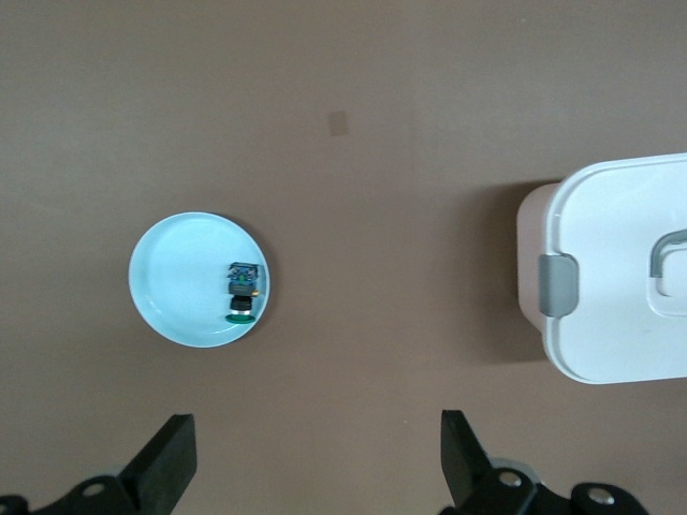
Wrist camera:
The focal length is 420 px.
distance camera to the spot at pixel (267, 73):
522mm
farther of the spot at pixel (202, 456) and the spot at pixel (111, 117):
the spot at pixel (202, 456)
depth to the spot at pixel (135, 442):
610mm
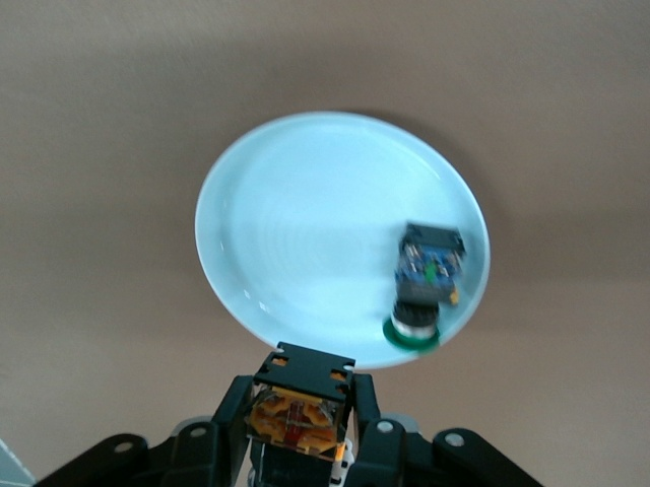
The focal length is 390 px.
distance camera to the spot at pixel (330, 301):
285mm
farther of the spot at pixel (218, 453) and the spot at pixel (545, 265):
the spot at pixel (545, 265)
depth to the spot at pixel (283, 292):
289mm
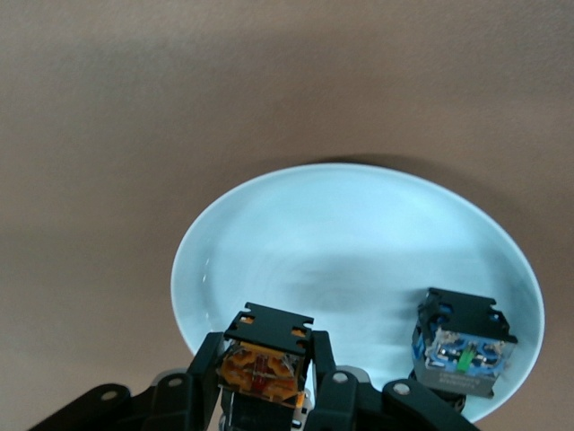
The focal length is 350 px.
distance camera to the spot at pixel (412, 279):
171mm
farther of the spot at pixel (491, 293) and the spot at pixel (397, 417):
the spot at pixel (491, 293)
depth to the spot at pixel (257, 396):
130mm
